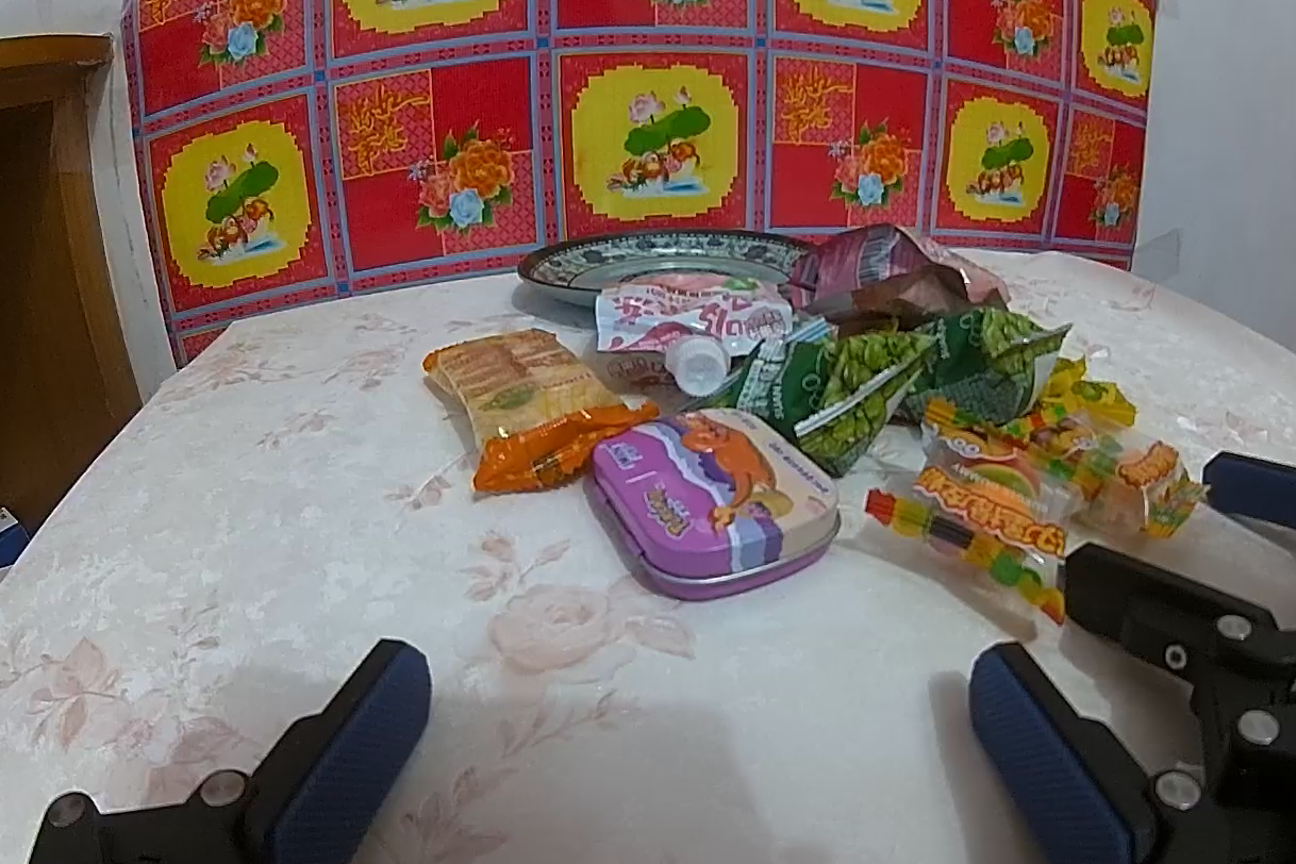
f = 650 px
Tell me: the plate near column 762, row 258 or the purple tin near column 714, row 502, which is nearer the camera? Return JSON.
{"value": "purple tin"}

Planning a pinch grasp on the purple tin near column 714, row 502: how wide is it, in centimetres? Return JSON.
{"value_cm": 4.9}

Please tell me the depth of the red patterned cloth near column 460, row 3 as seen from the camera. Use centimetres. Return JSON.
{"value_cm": 31.4}

